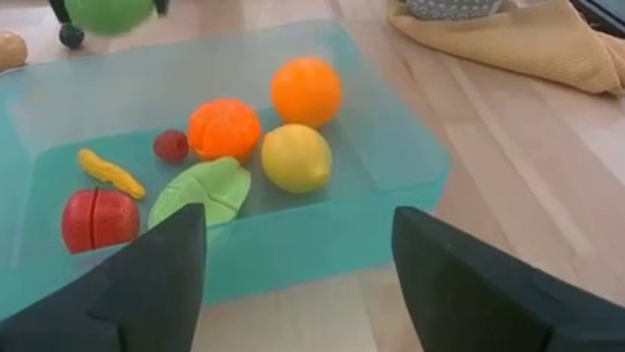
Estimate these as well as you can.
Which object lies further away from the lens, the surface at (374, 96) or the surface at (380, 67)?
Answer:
Probably the surface at (380, 67).
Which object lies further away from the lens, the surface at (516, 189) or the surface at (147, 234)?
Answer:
Probably the surface at (516, 189).
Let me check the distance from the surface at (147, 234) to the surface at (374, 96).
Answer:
roughly 252 mm
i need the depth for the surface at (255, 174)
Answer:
About 326 mm from the camera.
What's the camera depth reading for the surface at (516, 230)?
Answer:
About 306 mm from the camera.
